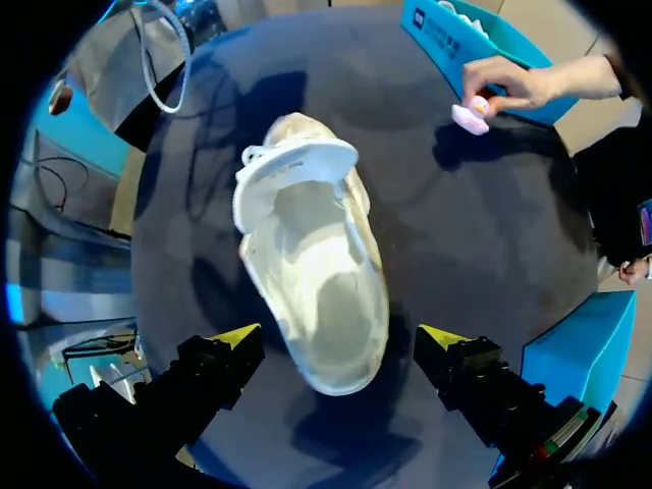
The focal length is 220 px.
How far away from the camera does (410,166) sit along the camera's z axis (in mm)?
252

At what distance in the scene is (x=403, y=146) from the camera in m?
0.26

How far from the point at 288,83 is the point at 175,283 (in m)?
0.38

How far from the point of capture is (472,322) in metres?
0.22

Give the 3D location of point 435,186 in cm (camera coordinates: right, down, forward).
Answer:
(12.2, -8.2, 24.8)

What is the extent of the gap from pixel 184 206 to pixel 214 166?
0.08 m

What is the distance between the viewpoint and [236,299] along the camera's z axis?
0.24m

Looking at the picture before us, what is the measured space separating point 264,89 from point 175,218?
26.9cm

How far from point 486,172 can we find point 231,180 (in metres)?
0.37

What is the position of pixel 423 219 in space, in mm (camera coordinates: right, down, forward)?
(100, -37, 243)

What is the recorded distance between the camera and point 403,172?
252 mm

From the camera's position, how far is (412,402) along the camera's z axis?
21.4 centimetres

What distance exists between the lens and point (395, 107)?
266 mm

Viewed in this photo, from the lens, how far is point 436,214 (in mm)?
243

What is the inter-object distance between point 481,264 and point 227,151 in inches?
15.50

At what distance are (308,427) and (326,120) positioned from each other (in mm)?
429

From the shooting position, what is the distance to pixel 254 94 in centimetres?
28.5

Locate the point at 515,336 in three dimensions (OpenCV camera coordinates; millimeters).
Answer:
(256, 126, 215)

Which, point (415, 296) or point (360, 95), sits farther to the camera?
point (360, 95)

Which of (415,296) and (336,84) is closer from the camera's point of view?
(415,296)
